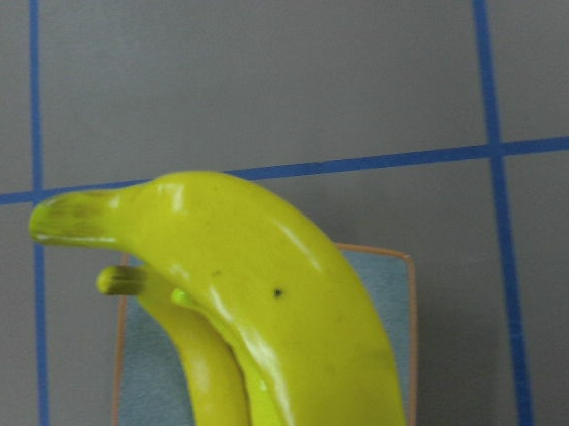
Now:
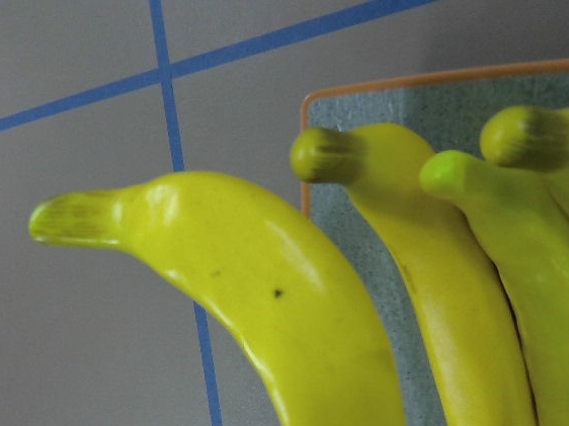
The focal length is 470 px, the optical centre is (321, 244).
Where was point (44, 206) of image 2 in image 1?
moved
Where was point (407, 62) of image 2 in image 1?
hidden
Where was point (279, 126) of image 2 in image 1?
hidden
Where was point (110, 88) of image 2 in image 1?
[8, 197]
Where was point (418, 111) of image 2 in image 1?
hidden
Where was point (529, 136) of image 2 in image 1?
hidden
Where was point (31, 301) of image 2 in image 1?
out of view
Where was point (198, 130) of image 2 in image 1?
hidden
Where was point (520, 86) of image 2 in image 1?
hidden
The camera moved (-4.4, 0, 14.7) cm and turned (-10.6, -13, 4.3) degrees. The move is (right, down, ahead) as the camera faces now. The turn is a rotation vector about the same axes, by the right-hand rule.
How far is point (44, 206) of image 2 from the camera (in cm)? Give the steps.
Same point in image 1: it moved, so can't triangulate
Depth by eye ~ 16.3 cm
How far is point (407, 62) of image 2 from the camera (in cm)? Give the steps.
Same point in image 1: hidden, so can't triangulate
Depth by eye ~ 25.0 cm
